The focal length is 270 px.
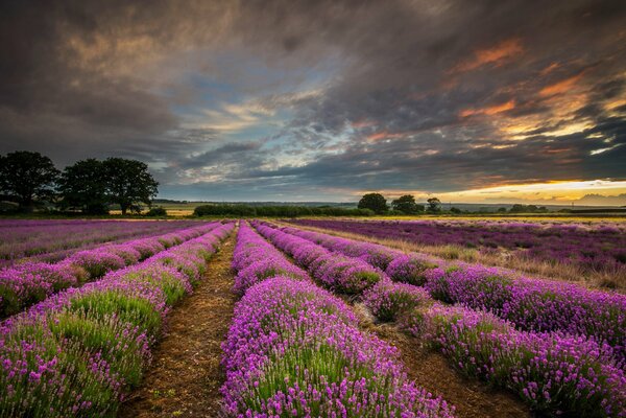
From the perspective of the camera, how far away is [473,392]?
2.93 m

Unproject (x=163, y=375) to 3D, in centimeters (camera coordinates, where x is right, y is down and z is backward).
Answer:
(-188, 209, -337)

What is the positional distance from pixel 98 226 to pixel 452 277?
31.0 meters

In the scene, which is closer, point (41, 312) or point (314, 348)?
point (314, 348)

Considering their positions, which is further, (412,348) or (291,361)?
(412,348)

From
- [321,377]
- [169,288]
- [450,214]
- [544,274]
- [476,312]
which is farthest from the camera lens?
[450,214]

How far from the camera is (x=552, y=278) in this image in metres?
6.89

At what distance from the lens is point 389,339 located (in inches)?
166

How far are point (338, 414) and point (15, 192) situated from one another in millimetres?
71289

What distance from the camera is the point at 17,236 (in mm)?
14969

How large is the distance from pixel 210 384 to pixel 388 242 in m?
13.0

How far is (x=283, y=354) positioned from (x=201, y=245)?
38.5 ft

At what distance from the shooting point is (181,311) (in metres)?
5.73

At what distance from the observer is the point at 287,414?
1.70 metres

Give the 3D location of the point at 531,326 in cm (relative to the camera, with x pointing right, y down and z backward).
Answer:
(309, 166, -378)

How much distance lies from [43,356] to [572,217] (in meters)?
54.2

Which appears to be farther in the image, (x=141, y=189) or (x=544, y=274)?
(x=141, y=189)

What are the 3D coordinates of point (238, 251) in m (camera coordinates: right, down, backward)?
(-3.31, 1.87, -11.85)

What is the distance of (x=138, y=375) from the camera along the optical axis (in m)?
3.00

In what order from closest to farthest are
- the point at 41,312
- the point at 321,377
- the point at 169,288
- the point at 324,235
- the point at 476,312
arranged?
the point at 321,377
the point at 41,312
the point at 476,312
the point at 169,288
the point at 324,235

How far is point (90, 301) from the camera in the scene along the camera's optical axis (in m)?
3.46

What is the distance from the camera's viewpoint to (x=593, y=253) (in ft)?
35.3

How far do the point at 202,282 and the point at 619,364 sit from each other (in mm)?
8604
